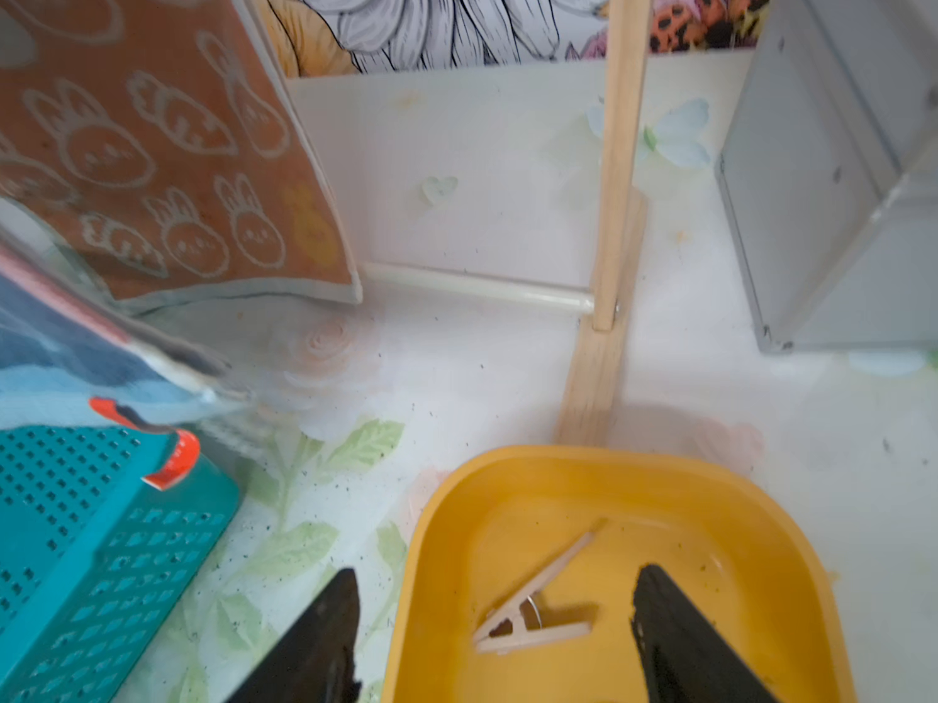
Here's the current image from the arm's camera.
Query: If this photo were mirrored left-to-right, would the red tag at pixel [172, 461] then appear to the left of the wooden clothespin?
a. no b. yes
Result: a
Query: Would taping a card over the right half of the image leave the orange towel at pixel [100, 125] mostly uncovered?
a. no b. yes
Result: b
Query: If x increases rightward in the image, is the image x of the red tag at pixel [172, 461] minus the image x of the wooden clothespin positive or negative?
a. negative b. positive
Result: a
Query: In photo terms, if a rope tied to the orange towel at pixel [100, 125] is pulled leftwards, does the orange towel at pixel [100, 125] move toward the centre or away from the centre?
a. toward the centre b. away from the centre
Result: b
